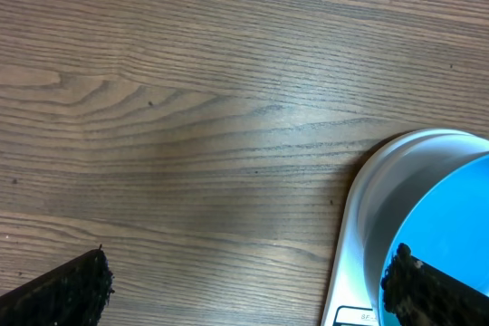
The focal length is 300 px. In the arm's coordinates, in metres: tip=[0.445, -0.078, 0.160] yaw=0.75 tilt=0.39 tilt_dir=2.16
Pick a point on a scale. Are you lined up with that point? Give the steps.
Scale: pixel (426, 148)
Where the gripper would land: (241, 188)
Error right in the image: about 0.135 m
Error up in the image: about 0.038 m
Image right, in the arm's axes = (cos(yaw), sin(yaw)) = (cos(0.75), sin(0.75)) = (0.732, 0.682)
Image up, in the arm's axes = (-sin(yaw), cos(yaw)) = (-0.682, 0.732)
Move = error right * image right + error up * image up = 0.135 * (0.732, 0.682) + 0.038 * (-0.682, 0.732) = (0.073, 0.120) m
Goal = tip + move = (0.445, -0.078) + (0.073, 0.120) = (0.518, 0.042) m
Length of the move = sqrt(0.073^2 + 0.120^2) = 0.140 m
Lined up (within 0.02 m)? 0.140 >= 0.02, so no
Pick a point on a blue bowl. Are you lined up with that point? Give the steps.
Blue bowl: pixel (472, 229)
Where the gripper would land: (241, 188)
Error right in the image: about 0.181 m
Error up in the image: about -0.026 m
Image right, in the arm's axes = (cos(yaw), sin(yaw)) = (cos(0.75), sin(0.75)) = (0.732, 0.682)
Image up, in the arm's axes = (-sin(yaw), cos(yaw)) = (-0.682, 0.732)
Move = error right * image right + error up * image up = 0.181 * (0.732, 0.682) + (-0.026) * (-0.682, 0.732) = (0.150, 0.104) m
Goal = tip + move = (0.445, -0.078) + (0.150, 0.104) = (0.595, 0.026) m
Length of the move = sqrt(0.150^2 + 0.104^2) = 0.183 m
Lined up (within 0.02 m)? 0.183 >= 0.02, so no
